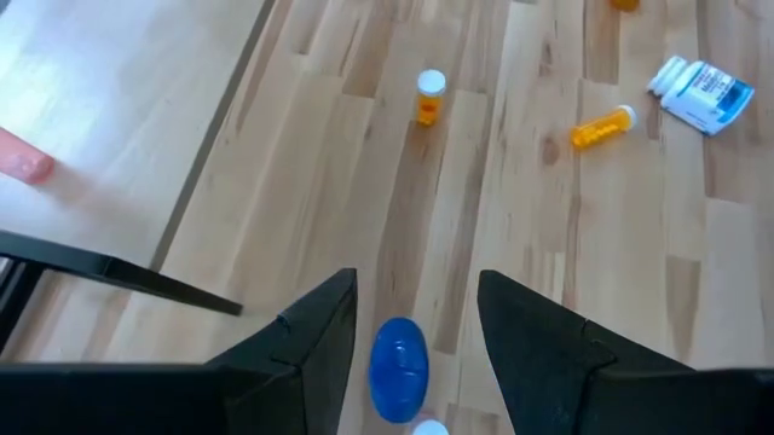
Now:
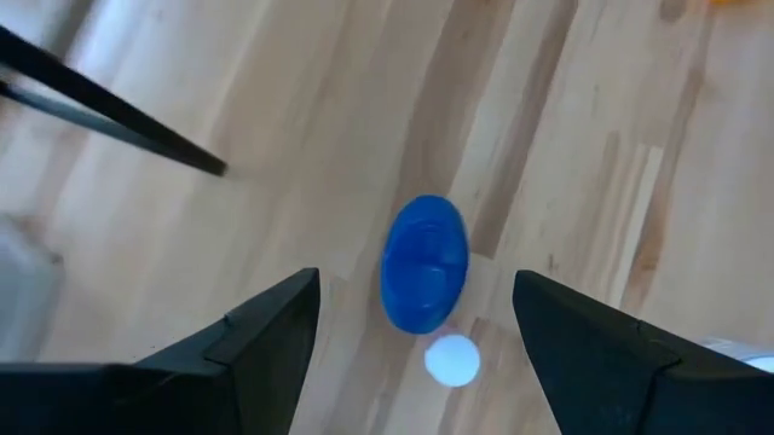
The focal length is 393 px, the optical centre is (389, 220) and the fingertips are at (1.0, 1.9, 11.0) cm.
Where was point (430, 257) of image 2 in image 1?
[401, 366]
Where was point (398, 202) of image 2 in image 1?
[376, 321]
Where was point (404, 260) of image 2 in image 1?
[384, 369]
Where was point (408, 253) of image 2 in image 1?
[386, 364]
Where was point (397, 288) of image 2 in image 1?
[382, 390]
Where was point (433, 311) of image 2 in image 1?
[409, 403]
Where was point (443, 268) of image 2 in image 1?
[412, 373]
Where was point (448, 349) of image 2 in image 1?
[426, 431]
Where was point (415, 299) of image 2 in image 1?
[396, 396]
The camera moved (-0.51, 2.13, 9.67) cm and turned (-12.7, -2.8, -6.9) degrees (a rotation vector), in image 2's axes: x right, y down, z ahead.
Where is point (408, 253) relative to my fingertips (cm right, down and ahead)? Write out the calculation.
Match in image 1: (386, 364)
Lens distortion: small, but the parallax is too slight for a reliable depth
Depth by eye ≈ 18.5 cm
Right of the camera = (x - centre x) × depth / focal length = (408 - 389) × 18.5 / 393 = 0.9 cm
Down from the camera = (y - centre y) × depth / focal length = (253 - 220) × 18.5 / 393 = 1.6 cm
Offset = (right, down, depth) - fingertips = (0.9, 1.6, 18.5) - (1.0, 1.9, 11.0) = (-0.1, -0.3, 7.5) cm
Would closing now pinch that exact spot? no
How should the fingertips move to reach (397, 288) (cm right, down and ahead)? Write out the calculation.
Match in image 1: (382, 390)
Lens distortion: small
Without the rotation = (382, 390) rotated by (12.7, 2.8, 6.9) degrees = (387, 294)
Parallax in x = 387 - 397 = -10 px
Pixels from centre = 387 - 389 = -2 px
Depth = (focal length × move right - pixels from centre × move ahead) / parallax = (393 × (-0.51) - (-2) × 9.67) / (-10) = (-200.43 - (-19.34)) / (-10) = -181.09 / (-10) = 18.1 cm
Right of the camera = (x - centre x) × depth / focal length = (397 - 389) × 18.1 / 393 = 0.4 cm
Down from the camera = (y - centre y) × depth / focal length = (288 - 220) × 18.1 / 393 = 3.1 cm
Offset = (right, down, depth) - fingertips = (0.4, 3.1, 18.1) - (1.0, 1.9, 11.0) = (-0.6, 1.2, 7.1) cm
Would closing now pinch that exact spot? no
